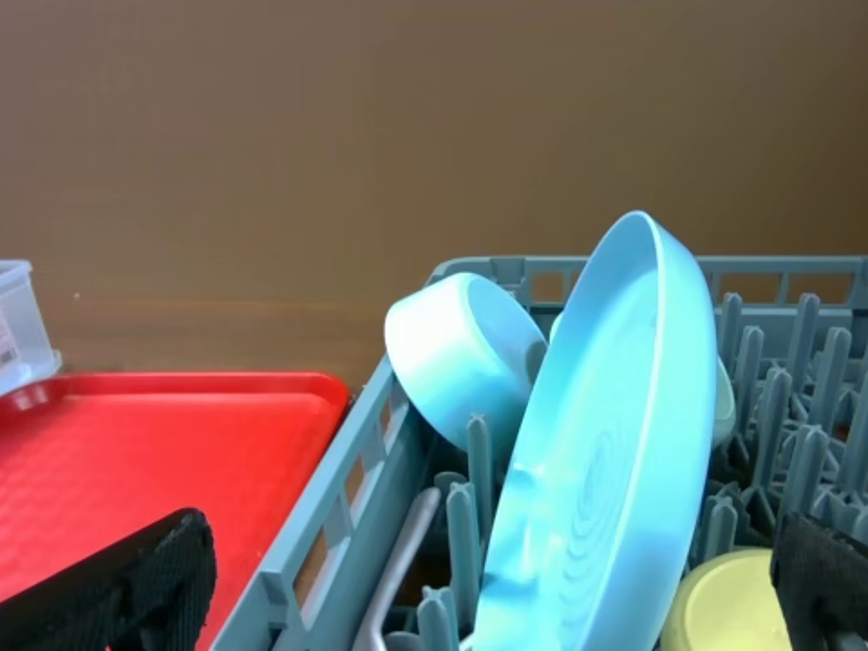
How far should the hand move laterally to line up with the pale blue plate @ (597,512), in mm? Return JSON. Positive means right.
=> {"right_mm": 40}
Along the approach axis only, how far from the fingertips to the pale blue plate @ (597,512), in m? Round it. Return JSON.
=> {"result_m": 0.11}
